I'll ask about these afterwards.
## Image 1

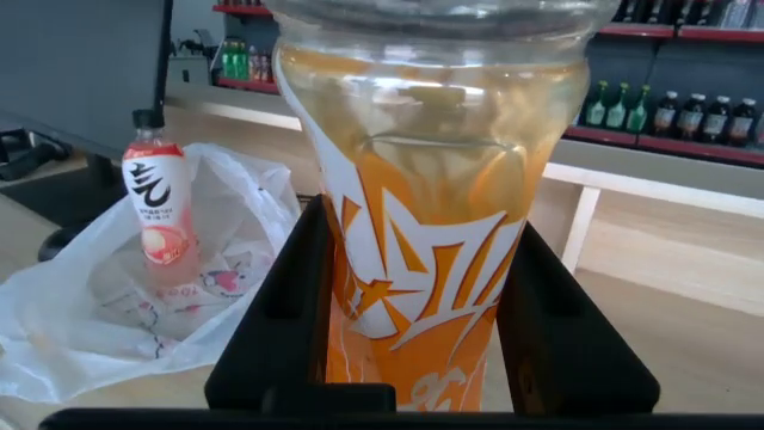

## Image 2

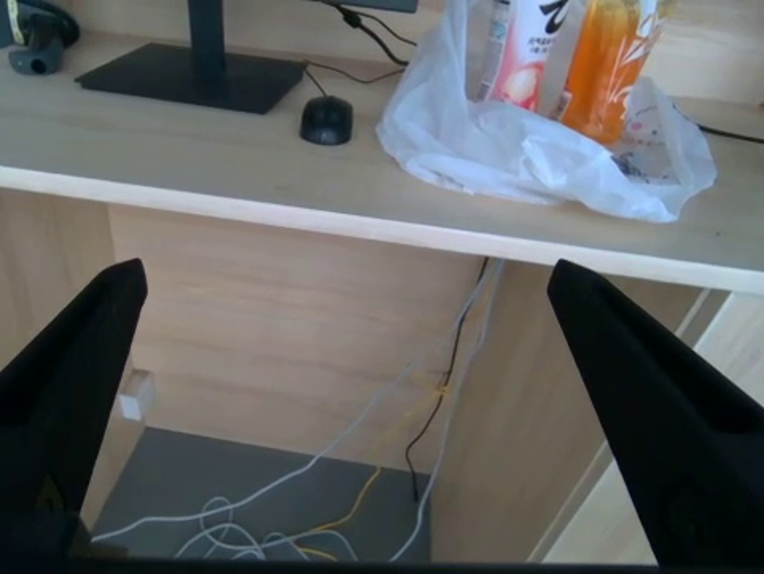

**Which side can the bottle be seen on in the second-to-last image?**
left

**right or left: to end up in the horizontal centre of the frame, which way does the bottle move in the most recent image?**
left

